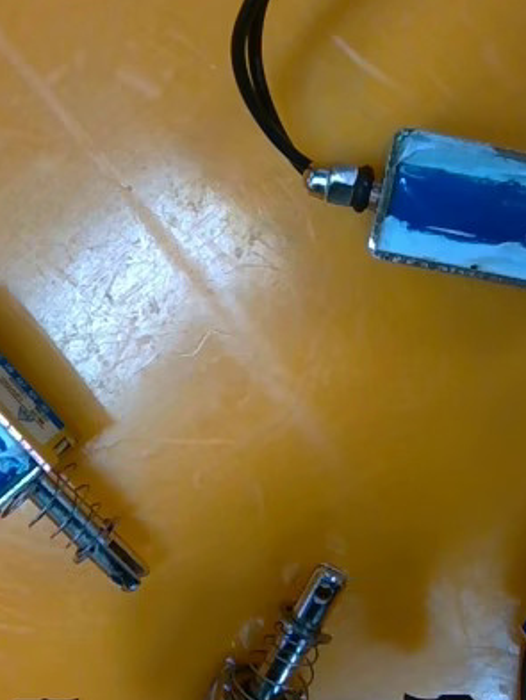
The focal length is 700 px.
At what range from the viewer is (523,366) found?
10.3cm

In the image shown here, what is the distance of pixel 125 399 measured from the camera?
0.111m

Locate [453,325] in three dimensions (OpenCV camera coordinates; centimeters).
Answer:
(2.8, -0.4, 10.3)

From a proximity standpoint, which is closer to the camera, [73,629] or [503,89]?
[503,89]

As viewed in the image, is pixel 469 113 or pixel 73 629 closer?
pixel 469 113

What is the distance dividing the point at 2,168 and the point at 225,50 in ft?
0.123

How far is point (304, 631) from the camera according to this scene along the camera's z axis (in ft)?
0.361

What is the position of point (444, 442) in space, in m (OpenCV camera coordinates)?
(0.028, 0.014, 0.107)

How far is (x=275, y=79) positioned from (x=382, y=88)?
15 mm

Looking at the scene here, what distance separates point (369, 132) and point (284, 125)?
1.2 centimetres

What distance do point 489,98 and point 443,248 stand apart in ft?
0.081

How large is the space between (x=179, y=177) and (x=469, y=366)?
5.1cm

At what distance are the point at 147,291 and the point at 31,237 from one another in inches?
0.77

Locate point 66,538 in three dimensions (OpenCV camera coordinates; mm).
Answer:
(-33, 32, 117)

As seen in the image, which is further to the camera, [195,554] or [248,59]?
[195,554]

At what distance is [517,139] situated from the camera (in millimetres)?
97

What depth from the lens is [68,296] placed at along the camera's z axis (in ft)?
0.357

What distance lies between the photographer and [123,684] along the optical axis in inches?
4.78

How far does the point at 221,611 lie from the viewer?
116 millimetres

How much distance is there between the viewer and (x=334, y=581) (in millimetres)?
110

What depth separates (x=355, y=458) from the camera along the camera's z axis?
0.357ft
